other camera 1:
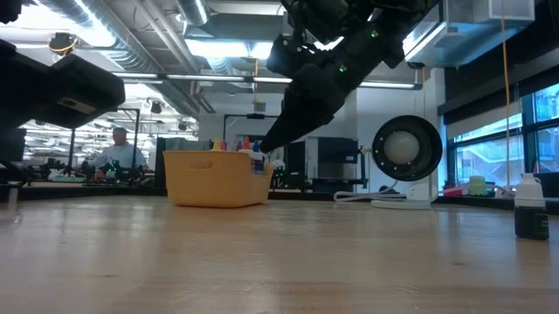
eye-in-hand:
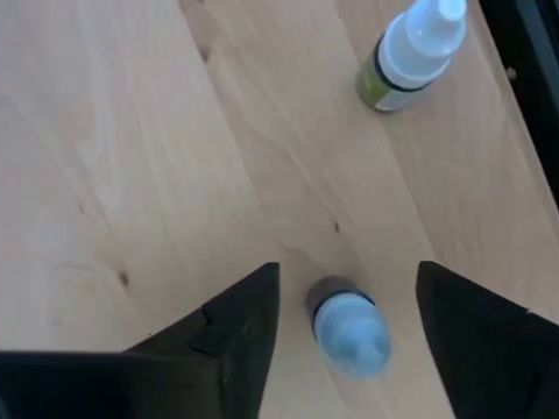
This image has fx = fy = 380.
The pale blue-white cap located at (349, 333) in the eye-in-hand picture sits 3.7 in from the camera.
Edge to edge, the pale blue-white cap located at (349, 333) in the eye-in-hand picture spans 0.9 in.
